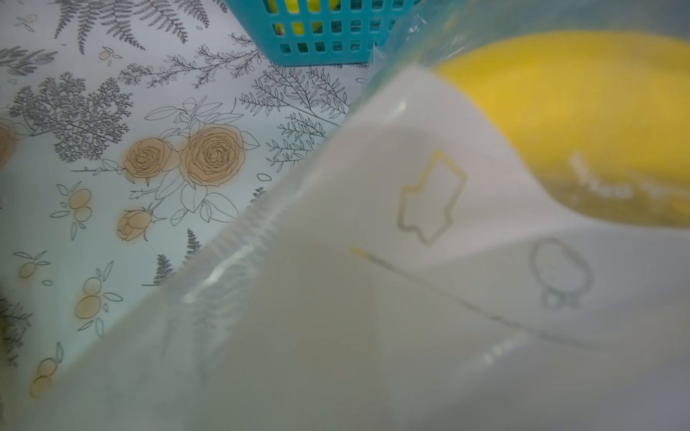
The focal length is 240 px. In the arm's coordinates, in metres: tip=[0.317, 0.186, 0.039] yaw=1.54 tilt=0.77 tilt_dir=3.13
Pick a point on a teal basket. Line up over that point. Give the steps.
Teal basket: pixel (341, 33)
Going straight down, the gripper lands at: (350, 341)
Offset right in the image ≈ -0.006 m
Offset up in the image ≈ 0.165 m
Image right, in the arm's axes = (cos(yaw), sin(yaw)) = (cos(1.54), sin(1.54)) = (0.031, 1.000)
Image up, in the arm's axes = (-sin(yaw), cos(yaw)) = (-1.000, 0.031)
Move = offset right * image right + offset up * image up = -0.006 * (0.031, 1.000) + 0.165 * (-1.000, 0.031) = (-0.165, -0.001) m
Target = tip + move = (0.317, 0.186) + (-0.165, -0.001) = (0.152, 0.185) m
Length of the move = sqrt((-0.165)^2 + (-0.001)^2) = 0.165 m
Lined up already (within 0.02 m)? 0.165 >= 0.02, so no
